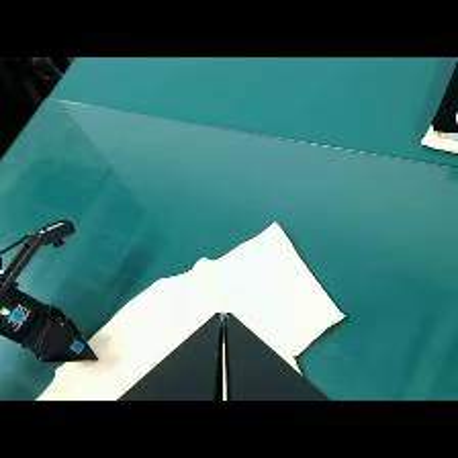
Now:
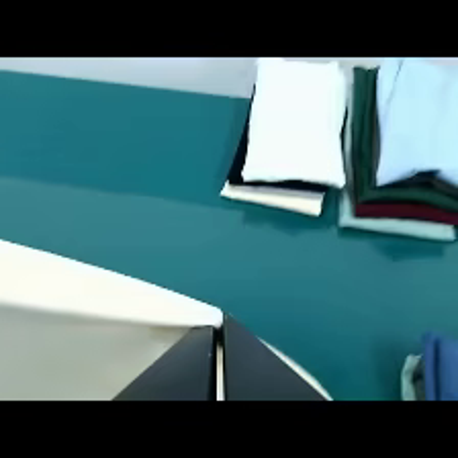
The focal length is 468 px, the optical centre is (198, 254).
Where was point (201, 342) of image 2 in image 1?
on the gripper
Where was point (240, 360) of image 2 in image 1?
on the gripper
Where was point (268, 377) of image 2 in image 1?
on the gripper
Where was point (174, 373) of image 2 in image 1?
on the gripper
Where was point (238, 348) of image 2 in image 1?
on the gripper
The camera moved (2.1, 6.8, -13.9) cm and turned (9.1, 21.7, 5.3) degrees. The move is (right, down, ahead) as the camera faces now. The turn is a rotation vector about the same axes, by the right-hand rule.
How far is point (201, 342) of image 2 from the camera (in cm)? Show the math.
In image 1: it moves with the camera, so can't triangulate
Estimated depth ~ 13.7 cm
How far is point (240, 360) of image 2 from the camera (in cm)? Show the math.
In image 1: it moves with the camera, so can't triangulate
Estimated depth ~ 12.5 cm
